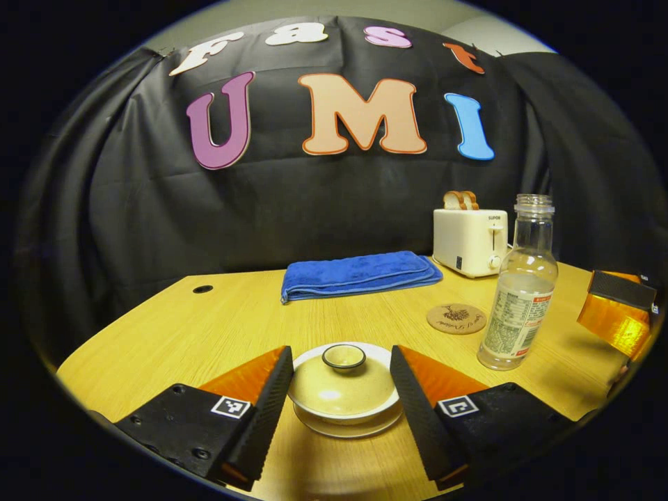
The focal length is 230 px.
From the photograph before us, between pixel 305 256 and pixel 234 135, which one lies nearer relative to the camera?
pixel 234 135

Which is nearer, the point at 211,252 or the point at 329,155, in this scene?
the point at 329,155

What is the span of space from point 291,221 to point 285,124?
1.006ft

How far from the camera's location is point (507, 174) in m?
0.535

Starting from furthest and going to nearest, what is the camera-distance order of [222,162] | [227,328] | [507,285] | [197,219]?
[197,219]
[222,162]
[227,328]
[507,285]

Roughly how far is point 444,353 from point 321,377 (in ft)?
0.540

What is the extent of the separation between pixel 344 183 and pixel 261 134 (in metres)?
0.274

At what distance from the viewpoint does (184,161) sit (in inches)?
19.90

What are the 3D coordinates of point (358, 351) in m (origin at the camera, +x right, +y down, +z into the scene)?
(0.014, 0.071, 0.124)

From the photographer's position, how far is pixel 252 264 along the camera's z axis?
0.623 m

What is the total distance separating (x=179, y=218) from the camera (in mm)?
546

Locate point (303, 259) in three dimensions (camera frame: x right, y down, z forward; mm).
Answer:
(-86, 28, 627)

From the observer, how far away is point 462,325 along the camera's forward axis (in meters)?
0.242

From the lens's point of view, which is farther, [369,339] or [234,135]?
[234,135]

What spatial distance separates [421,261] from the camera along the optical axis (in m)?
0.505

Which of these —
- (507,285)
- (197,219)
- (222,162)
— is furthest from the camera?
(197,219)

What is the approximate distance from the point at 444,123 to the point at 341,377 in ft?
2.389

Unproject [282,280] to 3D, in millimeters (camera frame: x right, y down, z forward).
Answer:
(-130, 84, 544)

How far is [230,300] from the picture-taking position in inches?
16.64

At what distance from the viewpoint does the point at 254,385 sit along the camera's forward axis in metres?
0.086

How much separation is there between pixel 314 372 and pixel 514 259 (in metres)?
0.184

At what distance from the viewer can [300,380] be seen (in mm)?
115

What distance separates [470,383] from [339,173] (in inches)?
22.26
